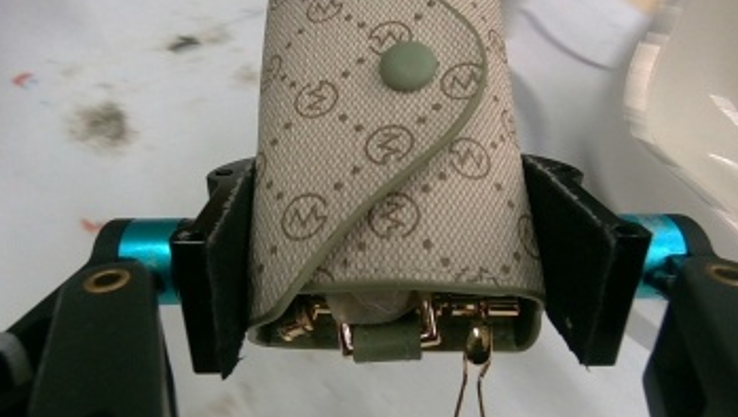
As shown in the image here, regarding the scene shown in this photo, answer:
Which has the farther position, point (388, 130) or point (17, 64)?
point (17, 64)

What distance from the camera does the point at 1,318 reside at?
162mm

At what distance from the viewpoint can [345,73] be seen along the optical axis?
0.09 meters

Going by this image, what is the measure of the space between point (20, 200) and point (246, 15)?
15.6 cm

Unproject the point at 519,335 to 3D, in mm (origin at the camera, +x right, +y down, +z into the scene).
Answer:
(29, 25, 90)

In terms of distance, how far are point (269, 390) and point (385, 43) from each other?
0.418ft

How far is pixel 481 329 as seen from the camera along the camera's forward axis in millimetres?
87

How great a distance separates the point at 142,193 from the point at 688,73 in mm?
239

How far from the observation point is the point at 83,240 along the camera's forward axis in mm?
182

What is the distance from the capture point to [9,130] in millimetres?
206

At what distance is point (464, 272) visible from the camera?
0.256 feet

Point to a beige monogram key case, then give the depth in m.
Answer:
(385, 142), 0.082 m

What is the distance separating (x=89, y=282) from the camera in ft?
0.22

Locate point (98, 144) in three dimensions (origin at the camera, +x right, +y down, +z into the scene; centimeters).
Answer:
(-12.5, -2.9, 20.8)

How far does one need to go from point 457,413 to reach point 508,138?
0.11 meters

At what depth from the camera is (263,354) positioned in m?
0.17

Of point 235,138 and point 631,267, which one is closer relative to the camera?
point 631,267
